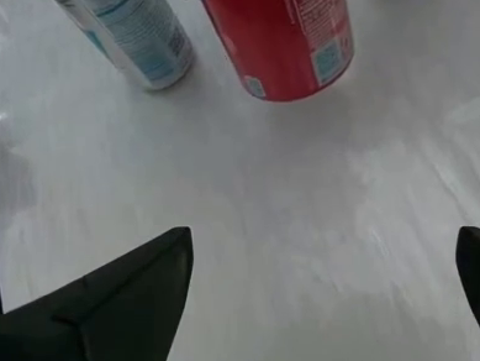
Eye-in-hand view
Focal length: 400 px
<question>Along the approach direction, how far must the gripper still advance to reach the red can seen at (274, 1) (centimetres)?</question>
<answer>9.5 cm</answer>
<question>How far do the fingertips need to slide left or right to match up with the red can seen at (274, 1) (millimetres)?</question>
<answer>Left by 18 mm</answer>
